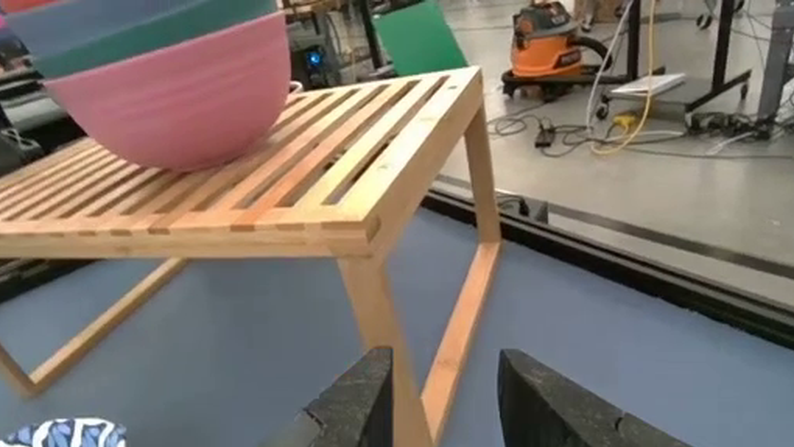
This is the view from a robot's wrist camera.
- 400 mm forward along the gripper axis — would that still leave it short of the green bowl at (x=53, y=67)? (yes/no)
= no
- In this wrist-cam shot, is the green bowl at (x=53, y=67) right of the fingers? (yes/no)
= no
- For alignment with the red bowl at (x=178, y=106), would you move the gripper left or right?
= left
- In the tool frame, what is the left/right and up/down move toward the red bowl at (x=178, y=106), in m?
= left by 0.133 and up by 0.049
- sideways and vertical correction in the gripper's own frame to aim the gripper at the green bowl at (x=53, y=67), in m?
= left by 0.199 and up by 0.069
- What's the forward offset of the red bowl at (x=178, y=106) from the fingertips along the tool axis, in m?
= 0.195
